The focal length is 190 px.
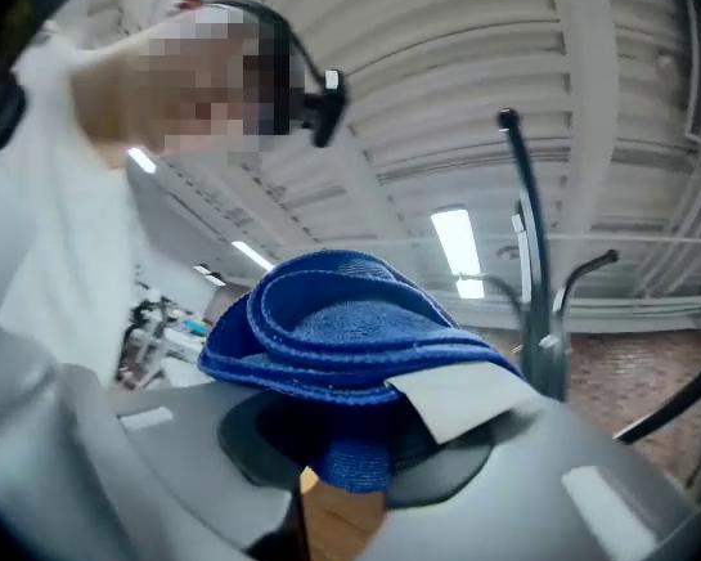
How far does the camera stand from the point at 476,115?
2.621ft

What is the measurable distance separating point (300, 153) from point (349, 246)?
1.461m

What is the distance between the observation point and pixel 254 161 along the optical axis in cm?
182.8

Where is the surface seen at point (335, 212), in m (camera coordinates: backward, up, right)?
(-2.213, 0.798, -0.189)

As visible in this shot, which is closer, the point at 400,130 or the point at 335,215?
the point at 400,130

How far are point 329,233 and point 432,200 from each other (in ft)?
4.965

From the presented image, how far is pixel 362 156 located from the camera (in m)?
1.377

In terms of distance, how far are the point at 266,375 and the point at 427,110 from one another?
1471mm

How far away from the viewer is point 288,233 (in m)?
2.661

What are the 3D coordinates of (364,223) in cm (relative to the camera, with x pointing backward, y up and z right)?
(-219.3, 66.8, 16.1)

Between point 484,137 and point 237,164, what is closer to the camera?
point 484,137

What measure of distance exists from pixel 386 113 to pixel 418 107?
0.222 metres

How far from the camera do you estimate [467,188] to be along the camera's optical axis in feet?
4.250

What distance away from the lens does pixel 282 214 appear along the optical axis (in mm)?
2509

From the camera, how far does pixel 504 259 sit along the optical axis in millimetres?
1802

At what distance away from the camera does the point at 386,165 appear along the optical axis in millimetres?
1403

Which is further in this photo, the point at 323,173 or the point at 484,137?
the point at 323,173

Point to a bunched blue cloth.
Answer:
[341, 328]
